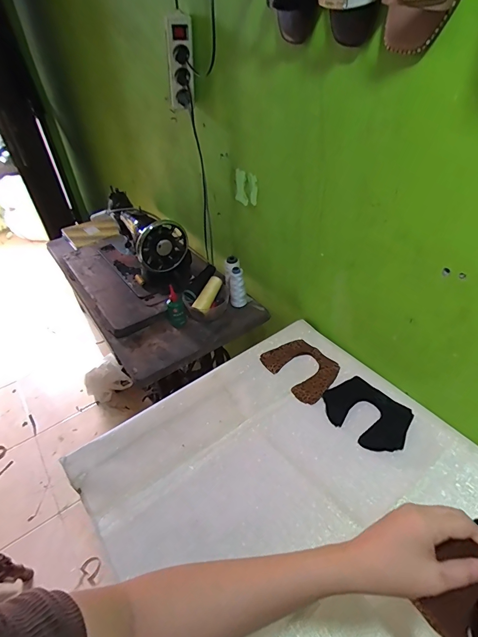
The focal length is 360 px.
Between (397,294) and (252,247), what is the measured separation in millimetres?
457

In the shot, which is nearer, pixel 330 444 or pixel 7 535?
pixel 330 444

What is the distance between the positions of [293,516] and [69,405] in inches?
53.29

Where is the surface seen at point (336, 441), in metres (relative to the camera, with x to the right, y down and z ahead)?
(0.179, 0.227, 0.663)

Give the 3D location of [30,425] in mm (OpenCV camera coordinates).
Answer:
(-914, 469, 1577)

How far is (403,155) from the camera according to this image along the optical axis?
1.764ft

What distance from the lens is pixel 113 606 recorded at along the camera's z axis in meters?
0.287

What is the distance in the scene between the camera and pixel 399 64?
0.478 meters

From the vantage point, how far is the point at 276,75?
671 millimetres

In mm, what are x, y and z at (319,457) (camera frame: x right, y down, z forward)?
(145, 250, 644)

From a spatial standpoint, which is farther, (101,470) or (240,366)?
(240,366)

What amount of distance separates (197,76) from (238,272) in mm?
461

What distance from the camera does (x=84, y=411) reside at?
1.620 metres

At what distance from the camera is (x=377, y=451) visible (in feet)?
2.101

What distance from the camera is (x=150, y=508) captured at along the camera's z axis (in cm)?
60.4

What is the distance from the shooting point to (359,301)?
74.8 cm

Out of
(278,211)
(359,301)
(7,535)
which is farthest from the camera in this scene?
(7,535)

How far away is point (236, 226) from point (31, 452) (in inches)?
49.23

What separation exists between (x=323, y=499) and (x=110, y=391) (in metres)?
1.252

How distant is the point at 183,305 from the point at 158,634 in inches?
27.14

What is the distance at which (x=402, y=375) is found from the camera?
74.5 centimetres

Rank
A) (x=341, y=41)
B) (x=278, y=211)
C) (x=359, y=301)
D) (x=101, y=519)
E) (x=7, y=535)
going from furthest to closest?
1. (x=7, y=535)
2. (x=278, y=211)
3. (x=359, y=301)
4. (x=101, y=519)
5. (x=341, y=41)

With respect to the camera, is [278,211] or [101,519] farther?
[278,211]
